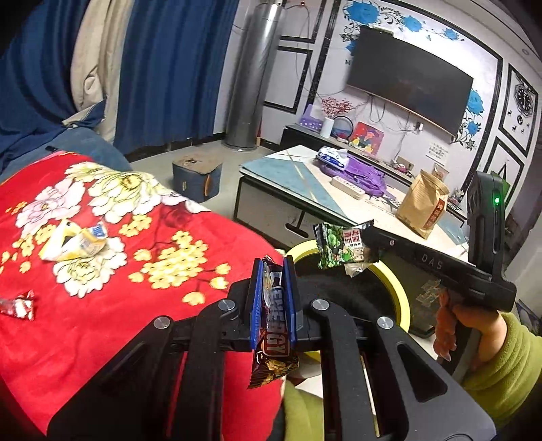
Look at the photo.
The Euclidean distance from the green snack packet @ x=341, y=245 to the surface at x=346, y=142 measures 77.7 inches.
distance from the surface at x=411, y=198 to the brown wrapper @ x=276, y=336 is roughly 34.1 inches
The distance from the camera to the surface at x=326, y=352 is 2.2 inches.
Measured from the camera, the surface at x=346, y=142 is 74.9 inches away.
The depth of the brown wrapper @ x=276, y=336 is 3.4 inches.
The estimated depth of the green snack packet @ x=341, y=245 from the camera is 8.5 inches.
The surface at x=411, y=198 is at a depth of 28.3 inches.
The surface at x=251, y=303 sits 3.1 inches from the camera.
